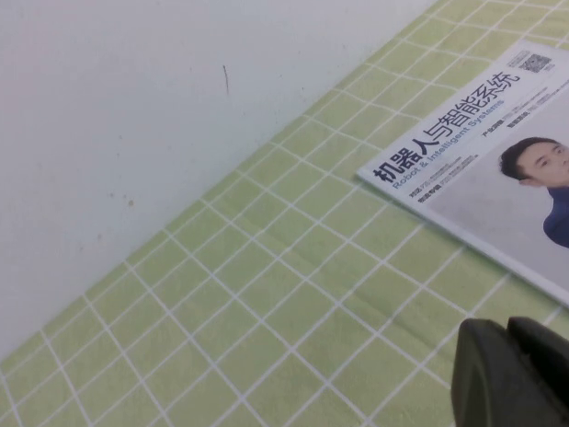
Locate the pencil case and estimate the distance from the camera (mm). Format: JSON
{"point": null, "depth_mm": null}

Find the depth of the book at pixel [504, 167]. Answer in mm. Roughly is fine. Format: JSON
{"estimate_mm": 457}

